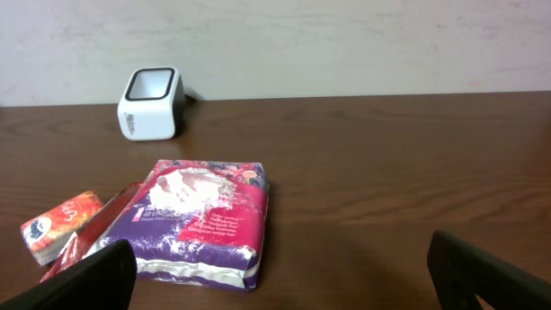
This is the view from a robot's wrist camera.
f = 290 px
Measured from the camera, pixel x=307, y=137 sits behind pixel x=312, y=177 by 8.5 cm.
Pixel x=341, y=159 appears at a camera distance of 41.3 cm.
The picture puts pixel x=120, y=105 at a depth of 45.1 cm.
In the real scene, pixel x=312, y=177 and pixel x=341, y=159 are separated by 5.9 cm, point to point.
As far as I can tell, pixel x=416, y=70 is 56.4 cm from the camera.
